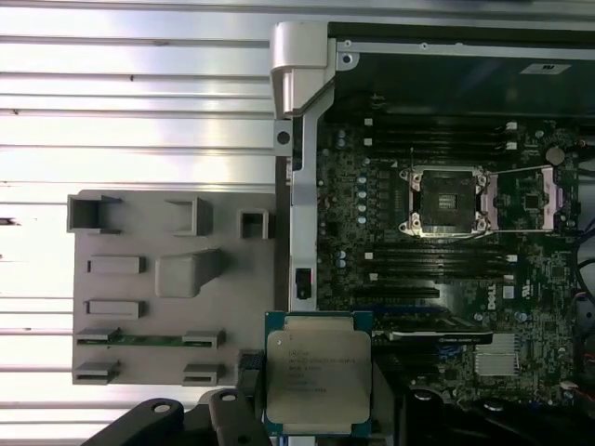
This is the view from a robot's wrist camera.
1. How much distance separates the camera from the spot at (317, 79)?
The camera is 237 millimeters from the spot at (317, 79).
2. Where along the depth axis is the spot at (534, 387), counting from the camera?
Close to 389 millimeters.
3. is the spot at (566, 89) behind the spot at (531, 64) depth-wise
Yes
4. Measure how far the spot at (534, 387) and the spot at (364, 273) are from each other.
It's about 221 millimeters.
